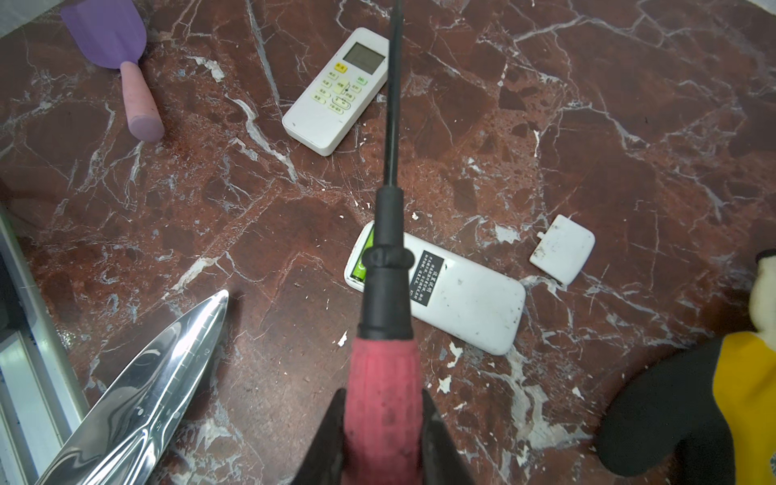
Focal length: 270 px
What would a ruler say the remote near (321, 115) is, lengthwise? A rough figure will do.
Estimated 133 mm.
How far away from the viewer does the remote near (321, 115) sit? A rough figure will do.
It's roughly 253 mm from the lens.
